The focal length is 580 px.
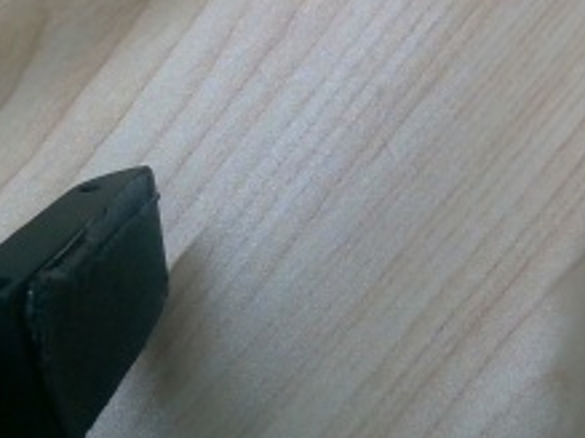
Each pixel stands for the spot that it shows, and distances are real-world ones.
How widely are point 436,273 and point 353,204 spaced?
0.020 metres

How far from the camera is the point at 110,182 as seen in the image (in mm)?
88

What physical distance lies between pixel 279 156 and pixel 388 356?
0.043 meters

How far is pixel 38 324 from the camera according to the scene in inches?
2.51

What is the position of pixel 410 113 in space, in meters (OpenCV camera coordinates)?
(0.023, -0.021, 0.112)

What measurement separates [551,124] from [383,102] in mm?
33

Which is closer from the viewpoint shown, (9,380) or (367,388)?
(9,380)

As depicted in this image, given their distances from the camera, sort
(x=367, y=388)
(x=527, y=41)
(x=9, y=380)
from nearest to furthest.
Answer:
(x=9, y=380), (x=367, y=388), (x=527, y=41)

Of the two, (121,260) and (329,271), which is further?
(329,271)

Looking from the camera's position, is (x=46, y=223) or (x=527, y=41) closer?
(x=46, y=223)

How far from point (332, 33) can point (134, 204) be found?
6.0 cm

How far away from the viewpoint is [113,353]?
79mm

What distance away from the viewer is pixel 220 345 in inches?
3.87

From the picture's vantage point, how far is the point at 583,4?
119 millimetres

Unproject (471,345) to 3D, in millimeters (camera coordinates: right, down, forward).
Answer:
(30, 21, 93)

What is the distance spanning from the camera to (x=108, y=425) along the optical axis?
3.76 inches

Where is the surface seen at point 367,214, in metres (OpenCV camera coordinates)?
(0.014, -0.001, 0.104)

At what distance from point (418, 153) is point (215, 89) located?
0.141 ft

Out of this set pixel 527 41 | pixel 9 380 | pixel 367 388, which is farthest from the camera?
pixel 527 41

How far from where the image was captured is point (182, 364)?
0.098m

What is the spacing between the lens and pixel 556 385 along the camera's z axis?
89mm

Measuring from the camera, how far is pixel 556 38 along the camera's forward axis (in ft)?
0.379

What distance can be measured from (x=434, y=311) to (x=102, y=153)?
0.069 m
